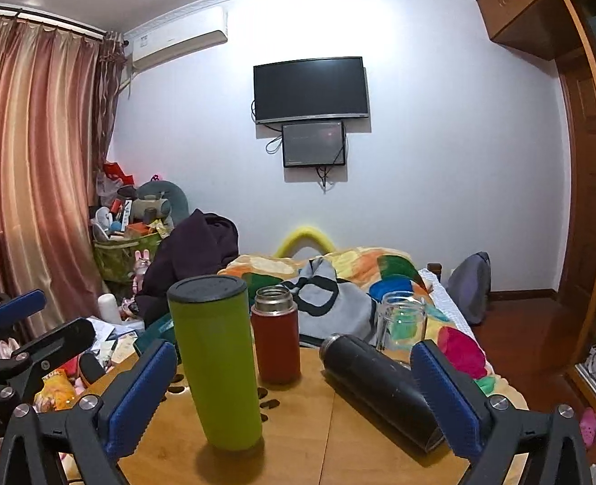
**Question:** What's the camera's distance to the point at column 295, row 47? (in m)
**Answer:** 1.63 m

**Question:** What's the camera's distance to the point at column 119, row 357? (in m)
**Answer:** 0.67 m

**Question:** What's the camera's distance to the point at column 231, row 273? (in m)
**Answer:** 1.00 m

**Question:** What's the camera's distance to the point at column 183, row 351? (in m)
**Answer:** 0.19 m

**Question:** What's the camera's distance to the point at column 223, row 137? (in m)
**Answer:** 1.87 m

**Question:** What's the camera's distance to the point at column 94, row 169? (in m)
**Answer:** 1.79 m

